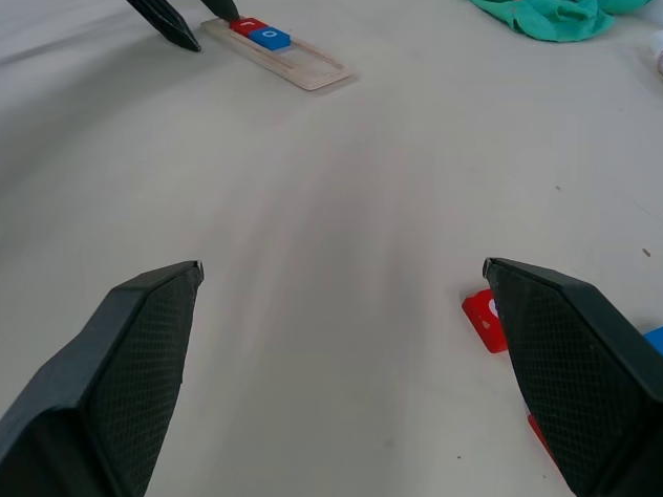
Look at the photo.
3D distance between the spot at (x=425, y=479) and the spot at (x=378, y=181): 19 centimeters
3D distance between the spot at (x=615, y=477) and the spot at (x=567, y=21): 59 centimeters
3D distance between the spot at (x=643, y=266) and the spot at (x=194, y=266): 27 centimeters
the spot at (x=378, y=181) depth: 30 centimeters
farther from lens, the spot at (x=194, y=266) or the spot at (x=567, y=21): the spot at (x=567, y=21)
